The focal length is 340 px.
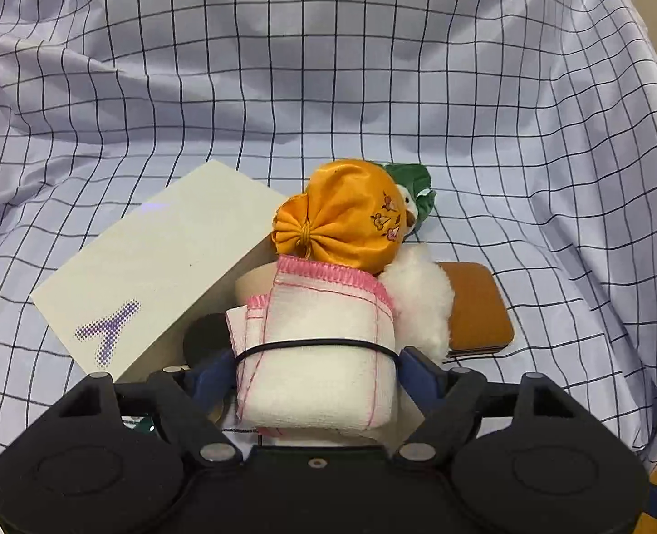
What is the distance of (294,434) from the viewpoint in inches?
4.82

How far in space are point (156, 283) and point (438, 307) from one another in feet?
0.512

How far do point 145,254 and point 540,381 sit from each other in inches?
8.23

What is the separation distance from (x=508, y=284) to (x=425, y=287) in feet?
0.498

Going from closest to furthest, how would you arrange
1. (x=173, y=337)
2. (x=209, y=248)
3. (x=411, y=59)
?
1. (x=173, y=337)
2. (x=209, y=248)
3. (x=411, y=59)

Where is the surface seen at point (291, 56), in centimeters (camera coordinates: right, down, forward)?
(-3.7, -22.3, 30.7)

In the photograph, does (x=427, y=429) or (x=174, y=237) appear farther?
(x=174, y=237)

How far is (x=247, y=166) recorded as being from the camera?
341 mm

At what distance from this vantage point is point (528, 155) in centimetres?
36.2

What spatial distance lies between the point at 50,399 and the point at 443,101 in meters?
0.467

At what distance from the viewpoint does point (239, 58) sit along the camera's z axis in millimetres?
301

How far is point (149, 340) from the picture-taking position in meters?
0.154

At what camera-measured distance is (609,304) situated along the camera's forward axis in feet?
0.848

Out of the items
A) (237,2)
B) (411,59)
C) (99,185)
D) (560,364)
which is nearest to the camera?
(560,364)

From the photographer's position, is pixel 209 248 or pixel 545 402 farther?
pixel 209 248

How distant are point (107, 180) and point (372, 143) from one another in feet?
0.996

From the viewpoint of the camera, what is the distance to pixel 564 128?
32.1 cm

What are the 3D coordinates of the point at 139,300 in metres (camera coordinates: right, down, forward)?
(-0.105, 0.018, 0.166)

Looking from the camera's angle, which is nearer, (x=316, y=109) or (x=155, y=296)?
(x=155, y=296)

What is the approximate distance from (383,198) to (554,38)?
37.4 cm

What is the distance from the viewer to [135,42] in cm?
25.0

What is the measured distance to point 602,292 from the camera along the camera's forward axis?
0.875ft

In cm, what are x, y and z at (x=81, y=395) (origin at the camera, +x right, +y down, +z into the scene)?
(-6.9, 3.6, 7.1)
